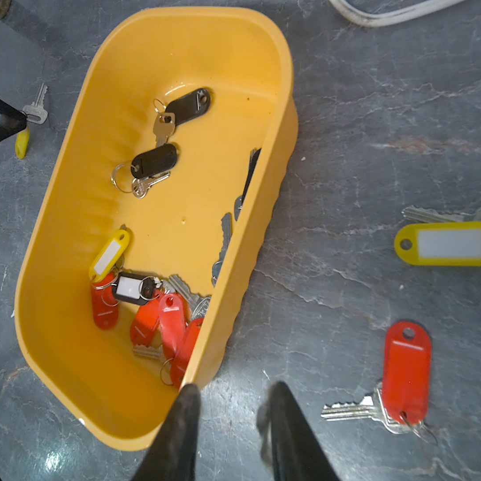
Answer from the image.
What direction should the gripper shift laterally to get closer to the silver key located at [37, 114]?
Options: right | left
left
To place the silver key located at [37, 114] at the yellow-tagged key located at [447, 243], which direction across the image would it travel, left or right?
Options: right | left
right
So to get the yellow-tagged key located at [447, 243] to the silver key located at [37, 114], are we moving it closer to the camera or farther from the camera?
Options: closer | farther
farther
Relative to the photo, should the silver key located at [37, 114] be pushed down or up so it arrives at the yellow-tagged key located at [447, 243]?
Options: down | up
down
